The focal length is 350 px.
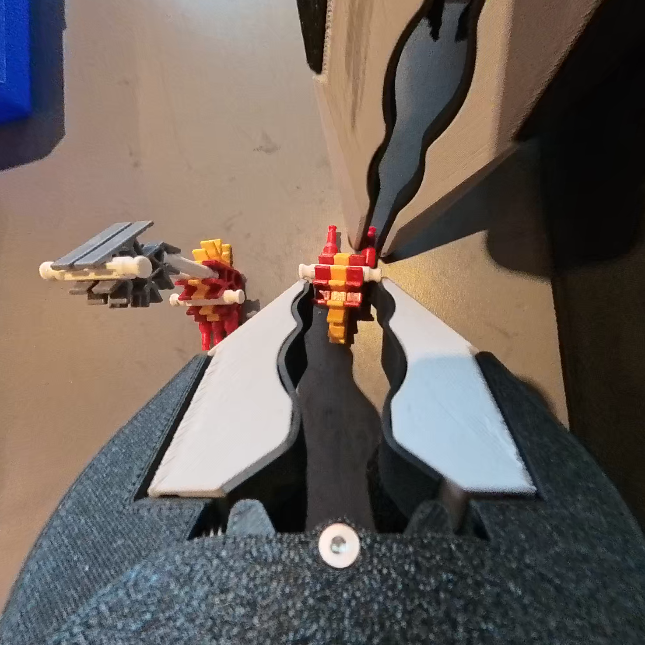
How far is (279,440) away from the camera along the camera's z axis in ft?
0.235

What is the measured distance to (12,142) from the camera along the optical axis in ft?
0.708

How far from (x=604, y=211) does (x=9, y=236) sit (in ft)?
0.946

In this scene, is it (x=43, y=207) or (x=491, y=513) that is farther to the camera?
(x=43, y=207)

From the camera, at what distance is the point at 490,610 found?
0.044m

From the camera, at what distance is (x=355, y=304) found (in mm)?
131

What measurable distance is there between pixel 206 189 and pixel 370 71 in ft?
0.358

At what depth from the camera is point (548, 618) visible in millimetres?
42

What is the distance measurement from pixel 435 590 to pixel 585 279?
0.377 ft

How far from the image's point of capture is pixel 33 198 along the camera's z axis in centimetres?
20.8

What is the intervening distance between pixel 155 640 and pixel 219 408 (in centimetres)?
4.1

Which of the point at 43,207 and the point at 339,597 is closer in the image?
the point at 339,597

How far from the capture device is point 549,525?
0.055 m

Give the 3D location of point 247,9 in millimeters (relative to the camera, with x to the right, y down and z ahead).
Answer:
(-37, -159, 181)

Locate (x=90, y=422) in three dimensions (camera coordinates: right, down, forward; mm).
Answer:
(-115, 50, 186)

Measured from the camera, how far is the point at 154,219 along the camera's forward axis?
0.610 feet

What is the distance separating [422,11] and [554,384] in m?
0.129

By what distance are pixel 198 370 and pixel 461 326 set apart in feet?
0.337

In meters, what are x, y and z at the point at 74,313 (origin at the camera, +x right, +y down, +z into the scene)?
(-0.129, -0.005, 0.195)

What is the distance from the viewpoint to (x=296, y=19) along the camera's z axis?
17.3 centimetres
